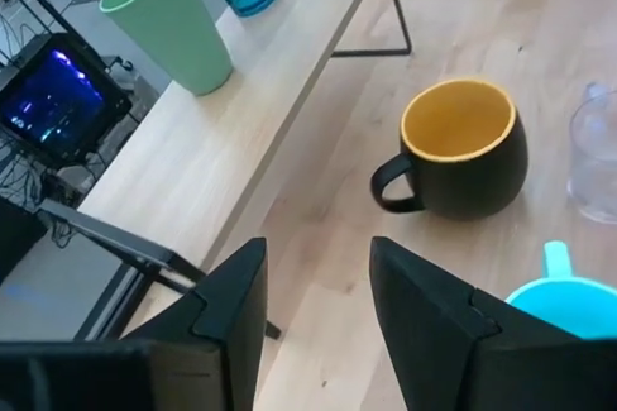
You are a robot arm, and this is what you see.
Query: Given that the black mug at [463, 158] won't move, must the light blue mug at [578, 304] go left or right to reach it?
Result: Left.
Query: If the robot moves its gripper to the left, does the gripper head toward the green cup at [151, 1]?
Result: Yes.
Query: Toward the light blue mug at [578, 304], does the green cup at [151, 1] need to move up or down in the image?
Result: Down.
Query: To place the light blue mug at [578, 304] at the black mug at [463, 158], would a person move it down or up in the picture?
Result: Up.
